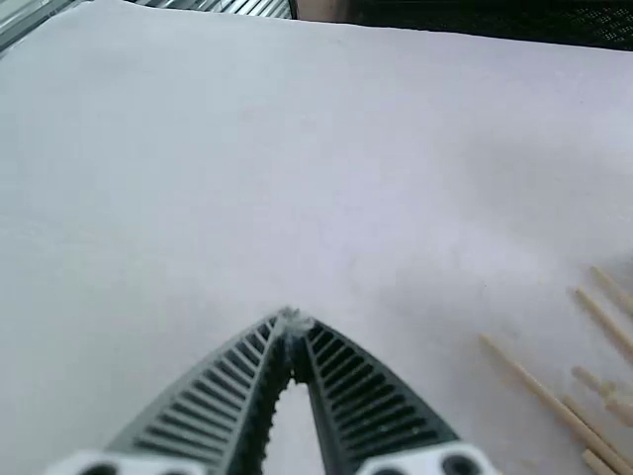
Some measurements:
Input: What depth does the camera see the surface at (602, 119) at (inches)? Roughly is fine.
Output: Roughly 11 in.
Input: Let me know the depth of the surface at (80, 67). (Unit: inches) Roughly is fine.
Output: Roughly 14 in.
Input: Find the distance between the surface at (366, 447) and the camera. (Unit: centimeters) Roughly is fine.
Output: Roughly 9 cm.
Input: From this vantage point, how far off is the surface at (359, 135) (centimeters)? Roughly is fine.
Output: Roughly 29 cm.
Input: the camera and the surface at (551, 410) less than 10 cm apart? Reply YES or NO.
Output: NO.
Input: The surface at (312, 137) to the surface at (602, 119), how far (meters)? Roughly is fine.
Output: Roughly 0.19 m.
